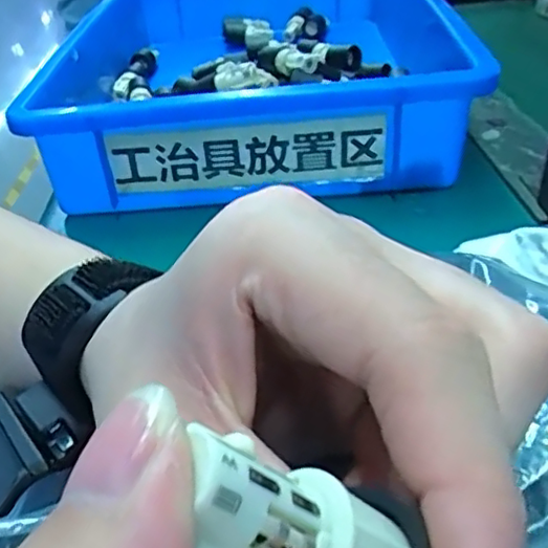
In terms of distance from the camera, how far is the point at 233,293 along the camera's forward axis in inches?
4.84

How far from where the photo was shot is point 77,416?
0.183m

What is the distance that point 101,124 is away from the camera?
1.238ft

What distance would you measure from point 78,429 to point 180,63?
0.549 metres

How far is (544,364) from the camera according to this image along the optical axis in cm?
10.7

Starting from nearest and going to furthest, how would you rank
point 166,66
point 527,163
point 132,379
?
point 132,379 < point 527,163 < point 166,66

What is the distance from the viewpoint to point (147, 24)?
696mm

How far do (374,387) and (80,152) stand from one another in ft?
1.078

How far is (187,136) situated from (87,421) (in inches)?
9.55

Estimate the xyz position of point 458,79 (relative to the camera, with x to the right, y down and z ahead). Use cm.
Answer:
(10.5, -11.1, 37.6)

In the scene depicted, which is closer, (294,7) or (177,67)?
(177,67)

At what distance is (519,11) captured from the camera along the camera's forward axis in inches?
31.66

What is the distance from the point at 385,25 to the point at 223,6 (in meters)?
0.185

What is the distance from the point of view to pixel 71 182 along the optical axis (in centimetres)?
39.6

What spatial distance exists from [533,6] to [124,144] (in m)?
0.639

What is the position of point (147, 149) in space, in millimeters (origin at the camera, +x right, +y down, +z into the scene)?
(-79, -77, 393)

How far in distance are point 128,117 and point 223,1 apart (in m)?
0.410

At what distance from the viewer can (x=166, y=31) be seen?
70.0 cm

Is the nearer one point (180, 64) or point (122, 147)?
point (122, 147)

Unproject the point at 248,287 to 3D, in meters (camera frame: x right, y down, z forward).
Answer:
(-0.005, 0.003, 0.118)

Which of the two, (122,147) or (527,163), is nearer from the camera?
(122,147)

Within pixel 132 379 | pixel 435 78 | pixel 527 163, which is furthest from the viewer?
pixel 527 163

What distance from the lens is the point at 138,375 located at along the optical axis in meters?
0.141
